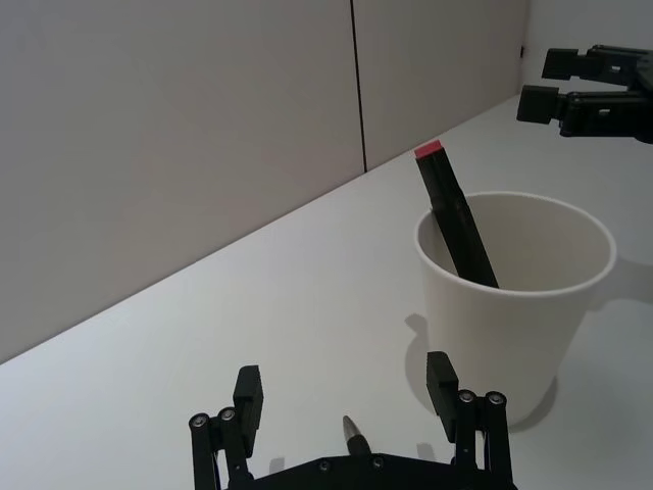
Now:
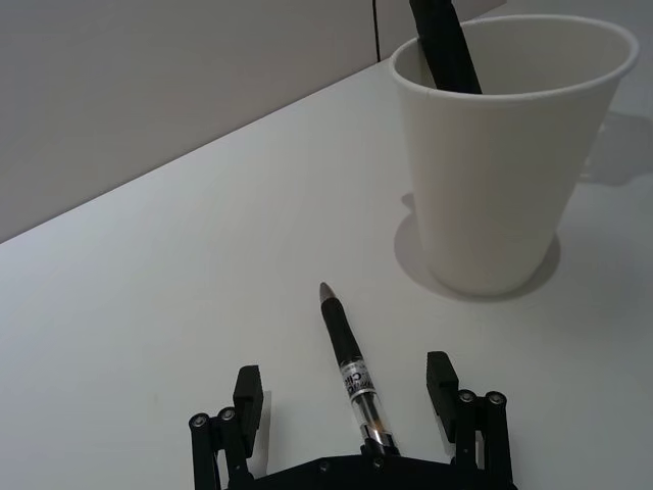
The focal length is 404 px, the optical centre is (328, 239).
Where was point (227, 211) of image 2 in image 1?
[238, 332]
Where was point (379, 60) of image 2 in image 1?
[366, 171]
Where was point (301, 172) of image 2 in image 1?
[307, 289]
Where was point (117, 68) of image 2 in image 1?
[135, 194]
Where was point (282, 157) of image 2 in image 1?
[286, 272]
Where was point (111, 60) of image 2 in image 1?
[130, 187]
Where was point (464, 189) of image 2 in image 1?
[483, 349]
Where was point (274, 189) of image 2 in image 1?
[283, 307]
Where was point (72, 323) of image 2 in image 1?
[88, 463]
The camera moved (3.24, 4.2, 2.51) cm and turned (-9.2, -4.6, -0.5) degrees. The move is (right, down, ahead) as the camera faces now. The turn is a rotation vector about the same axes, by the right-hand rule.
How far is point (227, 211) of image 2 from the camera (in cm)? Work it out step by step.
Same point in image 1: (238, 332)
Lens distortion: small
Corrected for the turn = (238, 332) rotated by (9.2, 4.6, 0.5) degrees = (273, 264)
Disparity in y = 264 - 211 = 53 px
Pixels from centre = 264 - 239 = 25 px
Depth = (focal length × move down - pixels from centre × move ahead) / disparity = (404 × 4.2 - 25 × 2.51) / 53 = (1696.8 - 62.75) / 53 = 1634.05 / 53 = 30.8 cm
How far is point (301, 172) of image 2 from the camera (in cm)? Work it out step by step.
Same point in image 1: (307, 289)
Lens distortion: small
Corrected for the turn = (307, 289) rotated by (9.2, 4.6, 0.5) degrees = (339, 224)
Disparity in y = 224 - 172 = 52 px
Pixels from centre = 224 - 239 = -15 px
Depth = (focal length × move down - pixels from centre × move ahead) / disparity = (404 × 4.2 - (-15) × 2.51) / 52 = (1696.8 - (-37.65)) / 52 = 1734.45 / 52 = 33.4 cm
